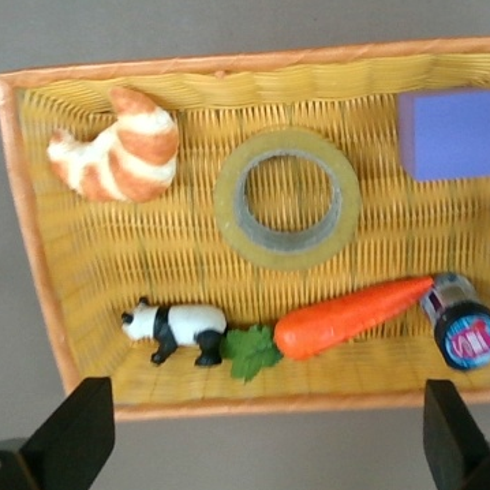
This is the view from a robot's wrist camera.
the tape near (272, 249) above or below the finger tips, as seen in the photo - above
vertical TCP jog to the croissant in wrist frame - up 7.6 centimetres
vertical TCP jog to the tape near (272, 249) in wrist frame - up 1.0 centimetres
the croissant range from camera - 39.6 centimetres
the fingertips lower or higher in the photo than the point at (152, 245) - lower
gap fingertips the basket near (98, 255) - 33.9 centimetres
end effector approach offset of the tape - 25.5 centimetres
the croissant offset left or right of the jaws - left 12.0 centimetres
